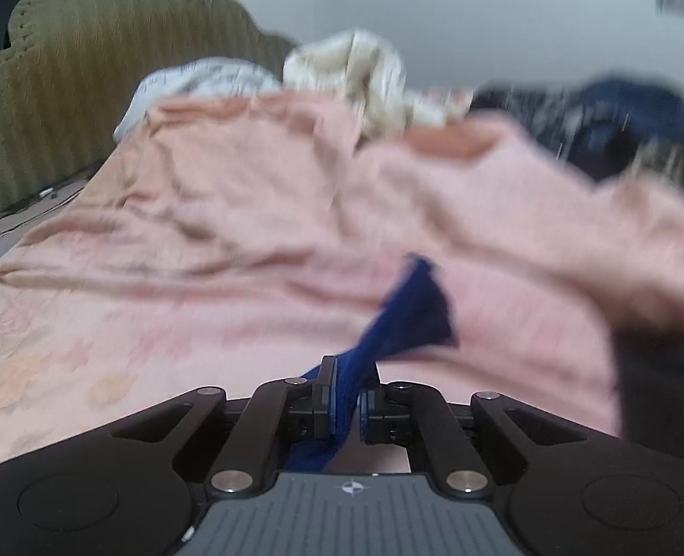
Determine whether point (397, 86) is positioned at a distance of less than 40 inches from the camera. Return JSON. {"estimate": true}
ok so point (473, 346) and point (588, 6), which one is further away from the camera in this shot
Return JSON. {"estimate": "point (588, 6)"}
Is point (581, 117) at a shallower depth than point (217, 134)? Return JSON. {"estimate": true}
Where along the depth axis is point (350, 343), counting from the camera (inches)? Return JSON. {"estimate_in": 8.5}
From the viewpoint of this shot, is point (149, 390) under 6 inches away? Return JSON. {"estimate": false}
